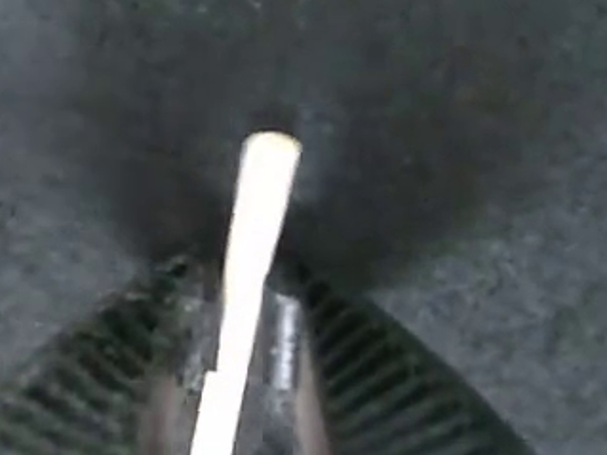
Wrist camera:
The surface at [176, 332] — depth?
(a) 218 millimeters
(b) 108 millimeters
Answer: b
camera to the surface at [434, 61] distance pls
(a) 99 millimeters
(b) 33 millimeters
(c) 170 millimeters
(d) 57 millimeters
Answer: a
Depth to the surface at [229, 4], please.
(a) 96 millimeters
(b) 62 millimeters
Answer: a
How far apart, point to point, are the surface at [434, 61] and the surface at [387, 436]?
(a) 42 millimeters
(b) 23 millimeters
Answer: a
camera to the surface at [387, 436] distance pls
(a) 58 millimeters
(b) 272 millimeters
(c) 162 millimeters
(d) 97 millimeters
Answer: d
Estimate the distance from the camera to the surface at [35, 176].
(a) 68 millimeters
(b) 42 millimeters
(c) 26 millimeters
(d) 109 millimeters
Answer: d
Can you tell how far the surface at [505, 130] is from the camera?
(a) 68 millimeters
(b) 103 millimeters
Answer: b
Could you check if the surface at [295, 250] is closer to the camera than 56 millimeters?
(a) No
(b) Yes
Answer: a
